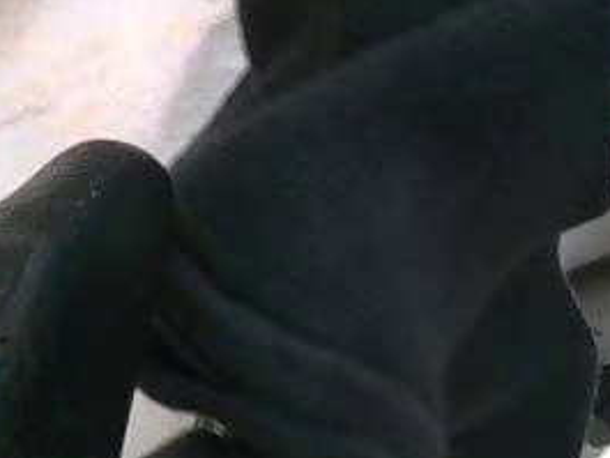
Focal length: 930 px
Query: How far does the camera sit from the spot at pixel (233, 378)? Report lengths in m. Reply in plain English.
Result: In camera coordinates, the spot at pixel (233, 378) has a depth of 0.098 metres.
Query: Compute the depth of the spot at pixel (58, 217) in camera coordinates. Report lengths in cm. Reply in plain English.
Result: In this image, the depth of the spot at pixel (58, 217) is roughly 8.0 centimetres.
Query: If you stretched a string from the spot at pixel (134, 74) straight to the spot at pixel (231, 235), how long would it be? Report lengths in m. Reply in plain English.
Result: In the real scene, the spot at pixel (134, 74) and the spot at pixel (231, 235) are separated by 0.815 metres, point to point.
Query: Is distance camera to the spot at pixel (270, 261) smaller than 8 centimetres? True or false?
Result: False
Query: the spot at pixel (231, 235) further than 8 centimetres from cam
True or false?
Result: True
